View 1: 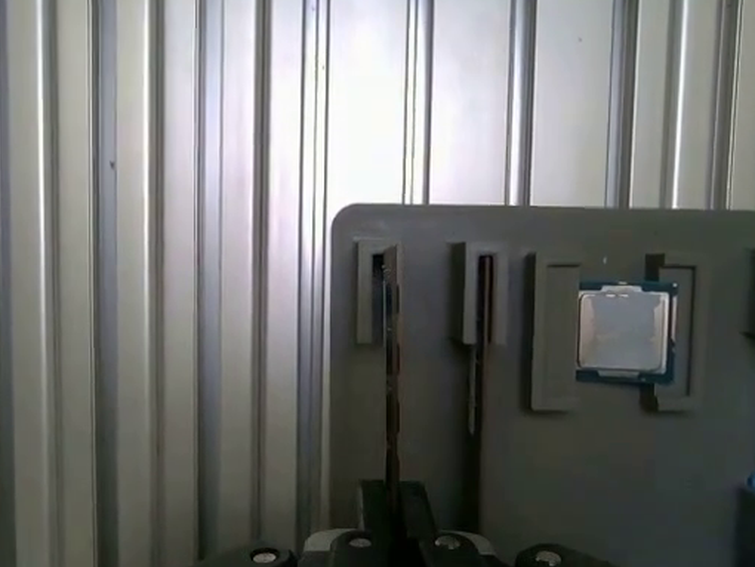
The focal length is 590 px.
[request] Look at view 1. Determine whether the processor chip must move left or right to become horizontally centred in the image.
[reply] left
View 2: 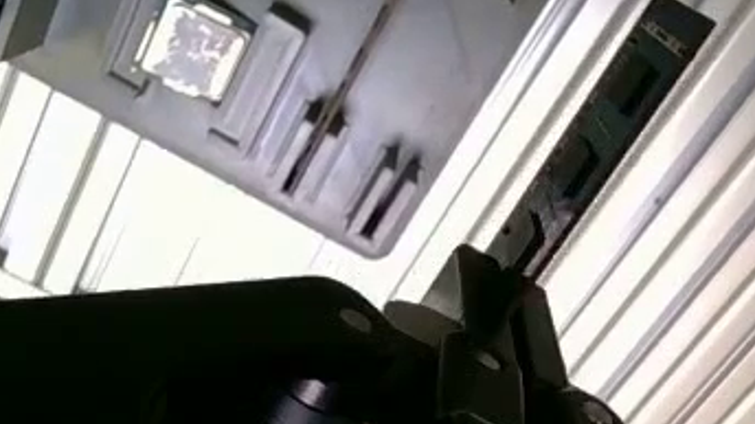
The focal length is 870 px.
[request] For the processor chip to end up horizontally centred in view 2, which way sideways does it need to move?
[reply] right
